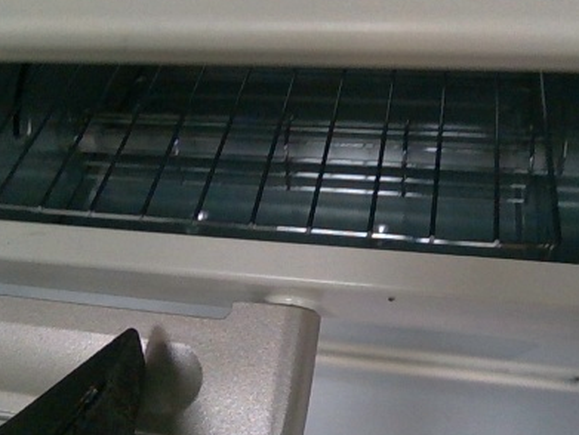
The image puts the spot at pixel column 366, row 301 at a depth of 11 centimetres.
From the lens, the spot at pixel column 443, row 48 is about 11 centimetres away.
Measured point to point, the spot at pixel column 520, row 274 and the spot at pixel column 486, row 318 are 1 centimetre apart.
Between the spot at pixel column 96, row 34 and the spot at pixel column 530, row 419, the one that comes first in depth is the spot at pixel column 96, row 34.
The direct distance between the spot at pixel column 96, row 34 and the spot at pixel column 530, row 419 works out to 23 centimetres.
